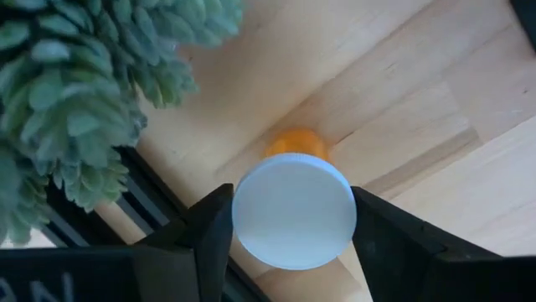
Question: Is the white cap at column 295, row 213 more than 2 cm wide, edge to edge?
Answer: yep

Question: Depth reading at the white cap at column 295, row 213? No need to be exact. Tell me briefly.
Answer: Approximately 9 cm.

